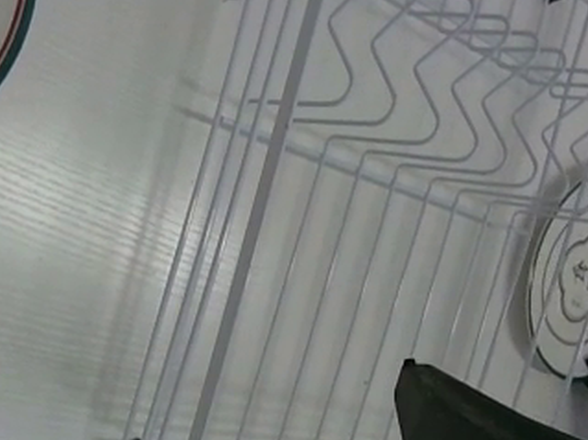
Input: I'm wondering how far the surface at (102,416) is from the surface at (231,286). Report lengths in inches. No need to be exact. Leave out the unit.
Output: 4
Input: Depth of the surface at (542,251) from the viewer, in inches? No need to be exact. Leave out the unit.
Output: 23
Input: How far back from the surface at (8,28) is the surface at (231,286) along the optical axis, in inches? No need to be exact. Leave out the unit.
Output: 4
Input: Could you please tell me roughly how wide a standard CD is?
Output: A standard CD is about 12 centimetres across.
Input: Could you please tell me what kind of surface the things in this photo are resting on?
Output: A smooth, pale, slightly shiny surface
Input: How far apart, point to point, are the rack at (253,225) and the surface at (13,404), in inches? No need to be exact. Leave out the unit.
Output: 7
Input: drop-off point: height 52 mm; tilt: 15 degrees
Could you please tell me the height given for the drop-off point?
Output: The height given for the drop-off point is 52 mm.
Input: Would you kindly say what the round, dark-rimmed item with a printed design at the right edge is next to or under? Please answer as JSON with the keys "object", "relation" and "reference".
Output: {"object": "round dark-rimmed item with a printed design", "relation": "under", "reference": "white wire rack"}
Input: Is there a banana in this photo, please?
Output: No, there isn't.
